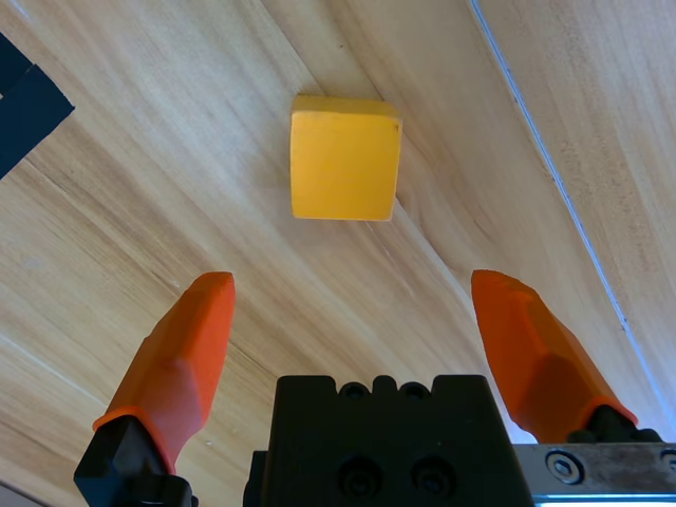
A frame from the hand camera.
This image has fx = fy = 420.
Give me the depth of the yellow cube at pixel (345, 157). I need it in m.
0.145 m
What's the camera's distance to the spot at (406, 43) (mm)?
165 mm
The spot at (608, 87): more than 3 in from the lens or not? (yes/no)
Yes
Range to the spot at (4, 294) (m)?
0.213 m
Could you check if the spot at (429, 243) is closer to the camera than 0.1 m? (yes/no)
No
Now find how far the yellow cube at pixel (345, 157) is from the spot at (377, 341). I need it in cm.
12.6 cm
